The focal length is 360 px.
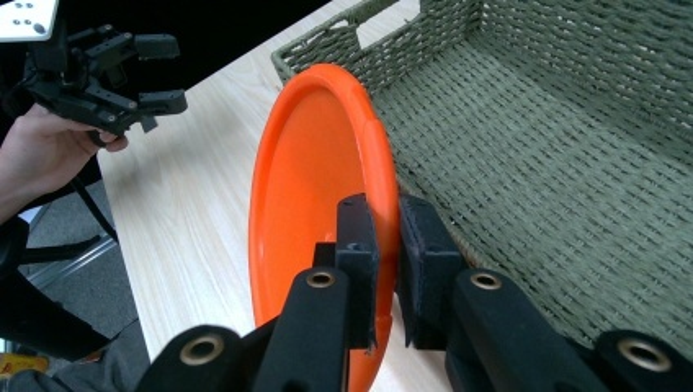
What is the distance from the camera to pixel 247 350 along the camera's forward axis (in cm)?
6.1

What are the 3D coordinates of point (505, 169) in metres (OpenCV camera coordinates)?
(0.153, -0.027, 0.336)

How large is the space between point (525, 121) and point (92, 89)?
1.395 ft

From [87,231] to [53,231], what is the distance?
7.89 inches

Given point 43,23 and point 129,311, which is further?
point 129,311

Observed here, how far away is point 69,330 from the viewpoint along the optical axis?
0.542 metres

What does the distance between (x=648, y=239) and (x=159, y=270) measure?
45.4cm

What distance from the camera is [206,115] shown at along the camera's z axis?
0.502 m

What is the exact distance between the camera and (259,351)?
64mm

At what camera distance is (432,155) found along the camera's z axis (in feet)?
1.194

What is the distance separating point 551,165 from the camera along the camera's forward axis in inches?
12.84

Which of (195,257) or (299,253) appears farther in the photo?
(195,257)

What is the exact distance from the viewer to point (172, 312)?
0.352m

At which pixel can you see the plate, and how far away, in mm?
[316, 196], 201 mm

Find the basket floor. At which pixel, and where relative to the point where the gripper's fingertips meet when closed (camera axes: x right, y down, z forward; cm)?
[523,155], offset (16.2, -4.8, 22.6)

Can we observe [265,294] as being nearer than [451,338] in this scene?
No

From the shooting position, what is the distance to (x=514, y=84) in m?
0.385

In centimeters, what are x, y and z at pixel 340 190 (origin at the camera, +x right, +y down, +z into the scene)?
(-0.2, -0.4, 18.2)

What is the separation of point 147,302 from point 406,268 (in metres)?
0.366
